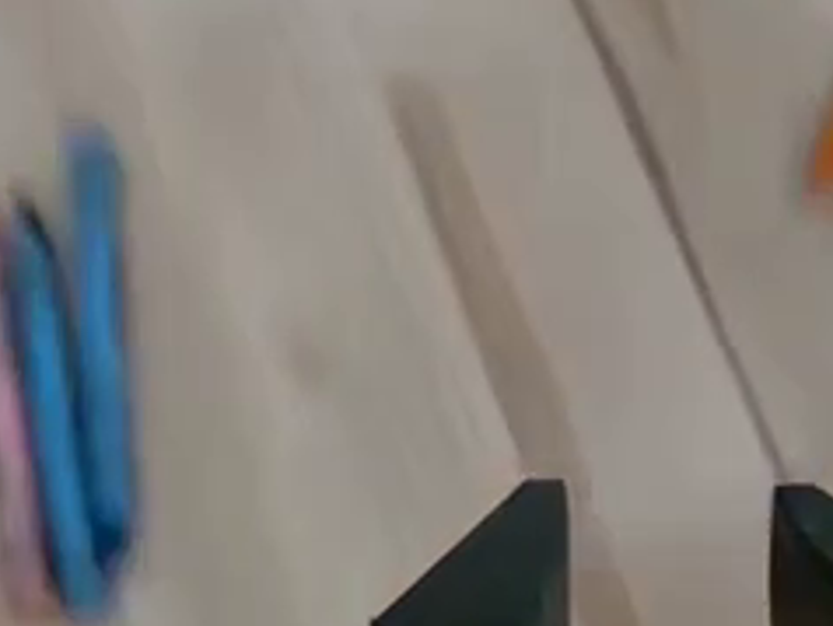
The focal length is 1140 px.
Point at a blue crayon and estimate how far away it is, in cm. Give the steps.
Pixel: (89, 152)
Edges: (91, 127), (112, 570)
Apparent size = √((112 - 91)² + (570 - 127)²) = 443 px
Actual size ≈ 9.5 cm
Distance = focal length · actual size / apparent size = 1140 · 9.5 / 443 = 24.4 cm
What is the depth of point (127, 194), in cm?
24.2
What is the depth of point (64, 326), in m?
0.235
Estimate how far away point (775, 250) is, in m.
0.214
